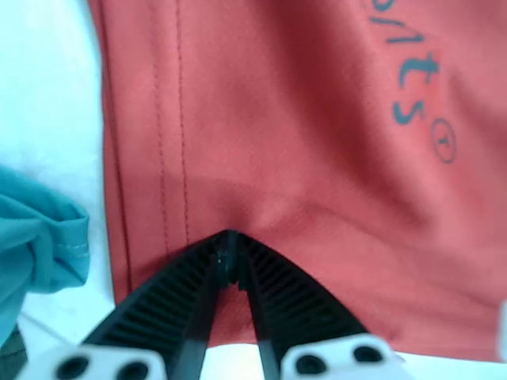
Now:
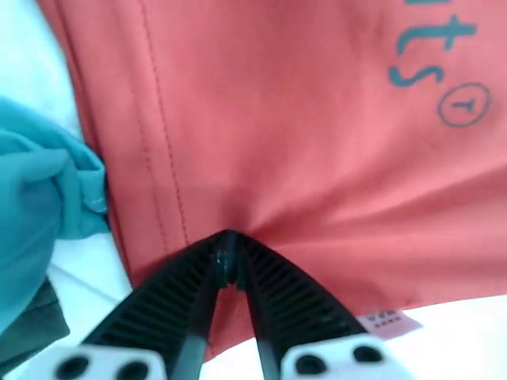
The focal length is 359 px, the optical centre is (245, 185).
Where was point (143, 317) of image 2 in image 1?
on the gripper
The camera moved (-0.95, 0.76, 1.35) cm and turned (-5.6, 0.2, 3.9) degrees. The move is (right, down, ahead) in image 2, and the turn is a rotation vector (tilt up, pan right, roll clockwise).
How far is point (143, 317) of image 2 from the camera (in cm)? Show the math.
In image 1: it moves with the camera, so can't triangulate
Depth by eye ≈ 8.5 cm
